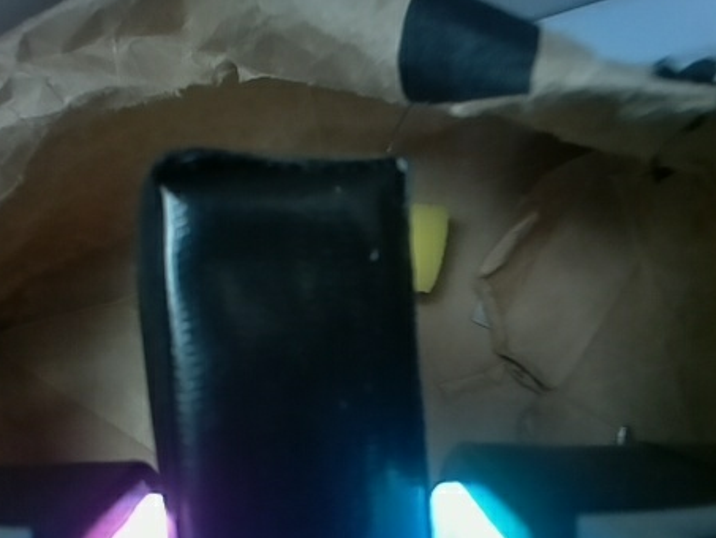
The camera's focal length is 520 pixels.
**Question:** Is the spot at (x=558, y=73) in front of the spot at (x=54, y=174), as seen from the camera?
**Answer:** Yes

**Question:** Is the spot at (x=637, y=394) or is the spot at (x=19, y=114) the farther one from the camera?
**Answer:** spot at (x=637, y=394)

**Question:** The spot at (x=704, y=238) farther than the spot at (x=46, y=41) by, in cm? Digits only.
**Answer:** 7.3

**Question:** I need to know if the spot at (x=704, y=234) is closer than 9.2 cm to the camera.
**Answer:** No

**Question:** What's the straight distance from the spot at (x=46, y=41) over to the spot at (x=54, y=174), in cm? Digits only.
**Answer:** 5.2

